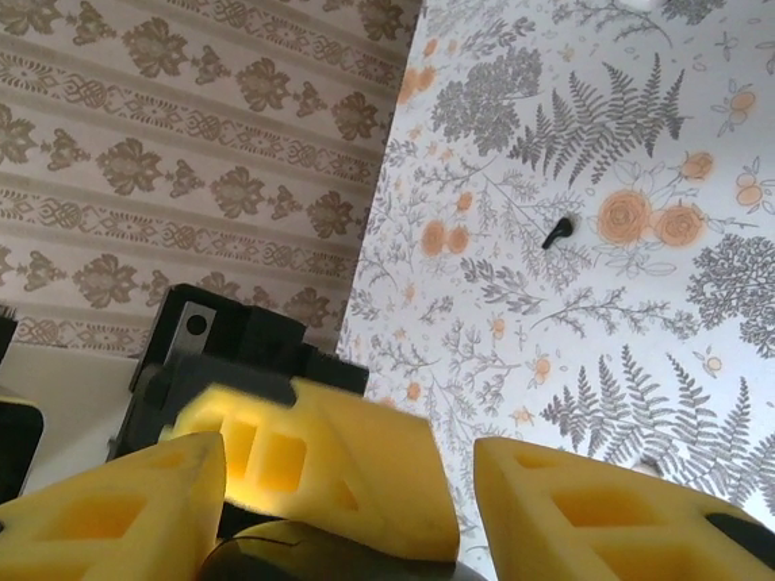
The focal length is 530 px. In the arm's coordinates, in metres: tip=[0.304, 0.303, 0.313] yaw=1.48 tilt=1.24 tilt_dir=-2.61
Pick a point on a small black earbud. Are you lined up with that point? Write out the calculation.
Small black earbud: at (563, 229)
Going straight down, the gripper lands at: (352, 457)
Gap right in the picture ≈ -0.144 m (as if seen from straight overhead; perspective puts the point's pixel right of the landing spot)
Gap up in the picture ≈ 0.186 m
Picture right, in the arm's axes = (cos(yaw), sin(yaw)) = (cos(1.48), sin(1.48)) = (0.091, 0.996)
Picture up, in the arm's axes = (-sin(yaw), cos(yaw)) = (-0.996, 0.091)
Move = gap right × picture right + gap up × picture up = -0.144 × (0.091, 0.996) + 0.186 × (-0.996, 0.091) = (-0.198, -0.126) m
Target = tip + move = (0.304, 0.303) + (-0.198, -0.126) = (0.106, 0.177) m
Length of the move = √((-0.198)² + (-0.126)²) = 0.235 m
Lined up (within 0.02 m)? 0.235 ≥ 0.02, so no
